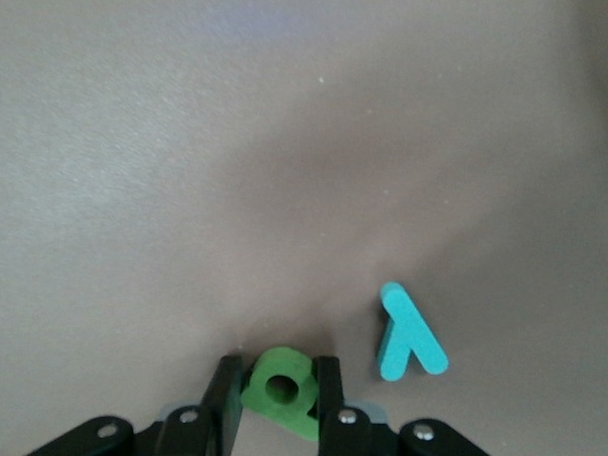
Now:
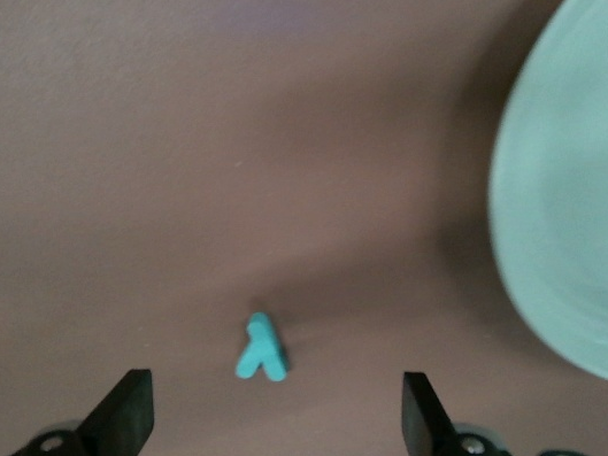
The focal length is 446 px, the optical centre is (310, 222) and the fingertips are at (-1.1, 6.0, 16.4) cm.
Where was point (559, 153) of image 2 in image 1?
out of view
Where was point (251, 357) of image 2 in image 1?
[397, 346]
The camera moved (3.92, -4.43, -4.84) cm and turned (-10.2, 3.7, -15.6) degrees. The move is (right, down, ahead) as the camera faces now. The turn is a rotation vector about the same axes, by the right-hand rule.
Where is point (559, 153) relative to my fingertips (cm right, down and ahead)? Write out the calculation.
Same point in image 1: out of view, so can't triangulate
Depth ≈ 17.4 cm
Right of the camera = (x − centre x) × depth / focal length = (559 − 310) × 17.4 / 446 = 9.7 cm
Down from the camera = (y − centre y) × depth / focal length = (153 − 222) × 17.4 / 446 = -2.7 cm
Offset = (right, down, depth) − fingertips = (9.7, -2.7, 17.4) − (-1.1, 6.0, 16.4) = (10.8, -8.7, 1.0) cm
If I closed now, would that point be between the fingertips? no
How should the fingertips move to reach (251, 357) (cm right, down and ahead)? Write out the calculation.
Same point in image 1: (397, 346)
Lens distortion: small
Corrected for the turn = (397, 346) rotated by (10.2, -3.7, 15.6) degrees = (341, 278)
Parallax in x = 341 − 251 = 90 px
Pixels from centre = 341 − 310 = 31 px
Depth = (focal length × move right − pixels from centre × move ahead) / parallax = (446 × 3.92 − 31 × (-4.84)) / 90 = (1748.32 − (-150.04)) / 90 = 1898.36 / 90 = 21.1 cm
Right of the camera = (x − centre x) × depth / focal length = (251 − 310) × 21.1 / 446 = -2.8 cm
Down from the camera = (y − centre y) × depth / focal length = (357 − 222) × 21.1 / 446 = 6.4 cm
Offset = (right, down, depth) − fingertips = (-2.8, 6.4, 21.1) − (-1.1, 6.0, 16.4) = (-1.7, 0.4, 4.7) cm
If I closed now, would that point be between the fingertips? no
